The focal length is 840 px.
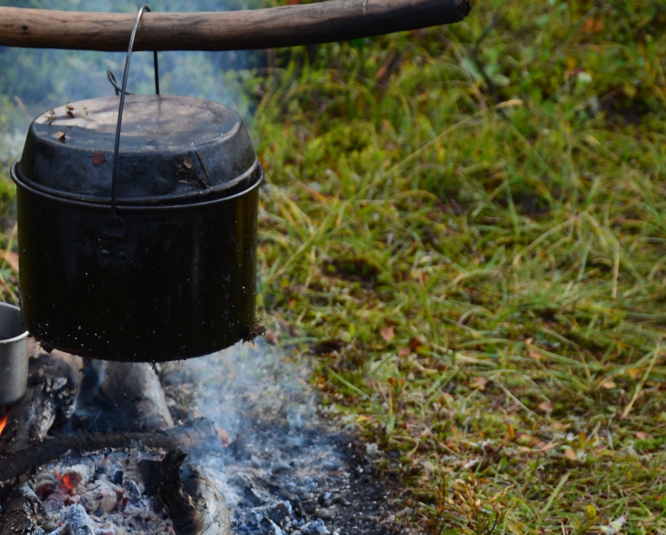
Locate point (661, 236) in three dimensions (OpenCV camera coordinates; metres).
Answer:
(1.87, -0.18, 4.90)

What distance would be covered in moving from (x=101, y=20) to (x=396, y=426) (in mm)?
1966

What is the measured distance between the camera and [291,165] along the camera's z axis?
5122mm

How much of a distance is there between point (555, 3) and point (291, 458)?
4.36 metres

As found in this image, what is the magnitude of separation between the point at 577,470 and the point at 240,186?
1.90 metres

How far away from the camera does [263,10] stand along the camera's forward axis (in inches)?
92.4

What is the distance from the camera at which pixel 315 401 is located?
3.57 meters

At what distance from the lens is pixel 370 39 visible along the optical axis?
6003 mm

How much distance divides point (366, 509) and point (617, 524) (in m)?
0.88

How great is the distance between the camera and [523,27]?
244 inches

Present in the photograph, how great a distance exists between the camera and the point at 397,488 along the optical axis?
3.14 m

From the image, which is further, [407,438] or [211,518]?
[407,438]

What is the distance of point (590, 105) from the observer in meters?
5.81

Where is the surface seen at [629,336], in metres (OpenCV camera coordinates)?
(1.42, 0.33, 4.10)

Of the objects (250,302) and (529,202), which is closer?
(250,302)

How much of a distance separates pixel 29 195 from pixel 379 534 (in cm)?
165

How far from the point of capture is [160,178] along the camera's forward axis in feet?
6.83

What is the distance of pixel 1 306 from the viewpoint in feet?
9.87

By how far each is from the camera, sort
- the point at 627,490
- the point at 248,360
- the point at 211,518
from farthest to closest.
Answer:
the point at 248,360 → the point at 627,490 → the point at 211,518

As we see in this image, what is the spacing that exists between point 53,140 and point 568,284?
302 centimetres

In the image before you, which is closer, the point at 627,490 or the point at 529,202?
the point at 627,490

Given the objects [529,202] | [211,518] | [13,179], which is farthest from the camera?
[529,202]

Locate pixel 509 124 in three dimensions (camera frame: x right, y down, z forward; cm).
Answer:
(113, -92, 547)
